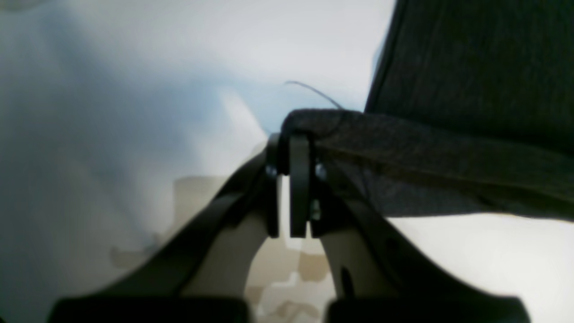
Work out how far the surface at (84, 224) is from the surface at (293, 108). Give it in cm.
20 cm
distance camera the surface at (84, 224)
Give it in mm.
206 mm
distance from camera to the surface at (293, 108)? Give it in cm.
18 cm
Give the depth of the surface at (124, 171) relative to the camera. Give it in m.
0.20 m
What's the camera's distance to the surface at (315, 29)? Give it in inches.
7 in
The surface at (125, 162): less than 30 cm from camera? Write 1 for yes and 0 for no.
1
